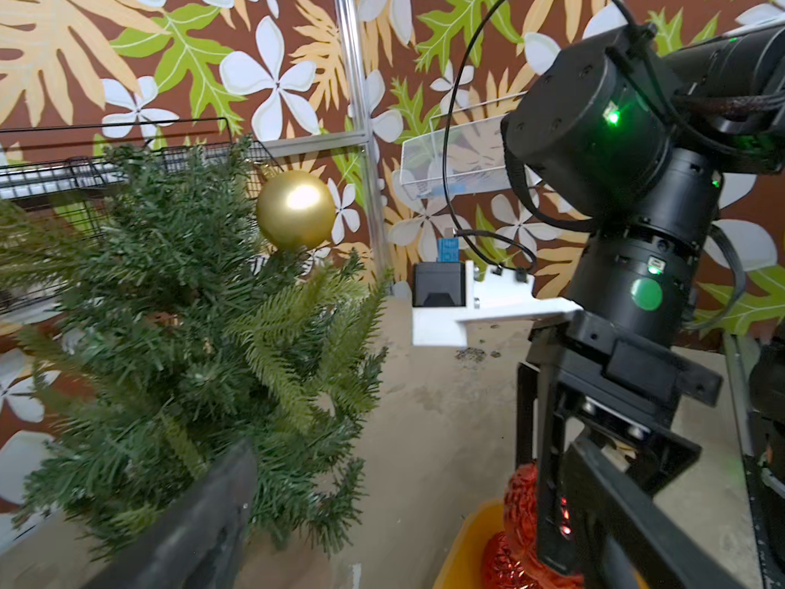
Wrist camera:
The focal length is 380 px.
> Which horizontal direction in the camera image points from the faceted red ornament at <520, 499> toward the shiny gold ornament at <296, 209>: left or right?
left
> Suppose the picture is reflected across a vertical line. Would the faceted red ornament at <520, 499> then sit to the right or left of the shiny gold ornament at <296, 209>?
left
